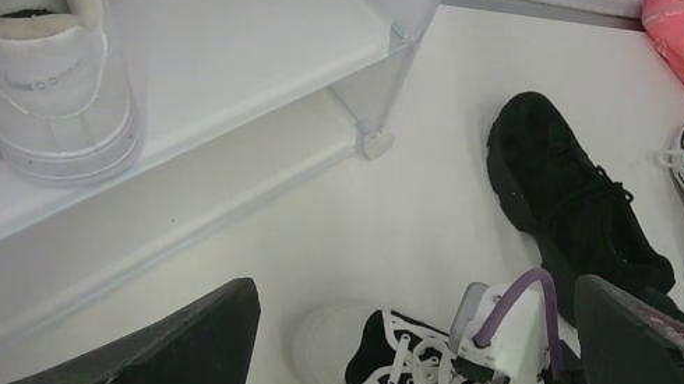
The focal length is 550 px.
**Question:** From the camera's view, which side of the white sneaker seen at (48, 76) should you push, right or left, to slide it away from the black sneaker seen at (560, 200)?
**Answer:** Right.

**Question:** If the black sneaker seen at (560, 200) tows the white sneaker seen at (48, 76) behind it, which way is the pair heading in the image, left or right?
**Answer:** Right.

**Question:** Suppose a laser rangefinder on the camera measures both. Which reflection returns sooner, the black sneaker seen at (560, 200) or the white sneaker seen at (48, 76)?
**Answer:** The white sneaker.

**Question:** To drag a selection box from the center of the white sneaker seen at (48, 76) to the center of the black sneaker seen at (560, 200) in top-origin pixel coordinates, would the y displacement be positive or negative?
**Answer:** Positive.

